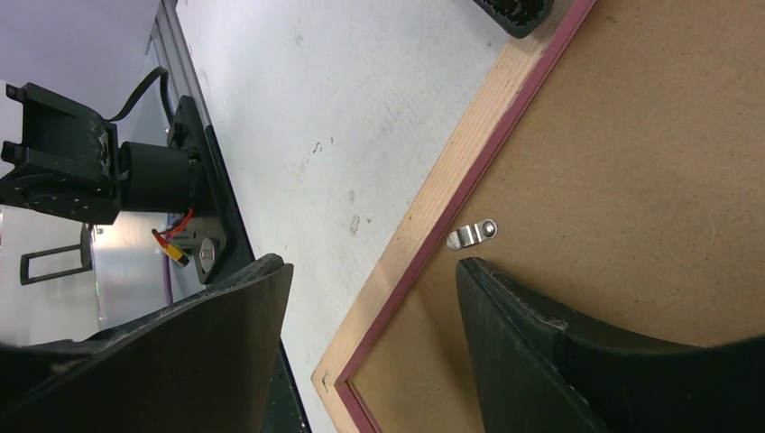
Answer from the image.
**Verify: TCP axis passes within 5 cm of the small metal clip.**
Yes

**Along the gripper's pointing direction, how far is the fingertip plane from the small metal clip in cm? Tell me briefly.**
Approx. 1.1 cm.

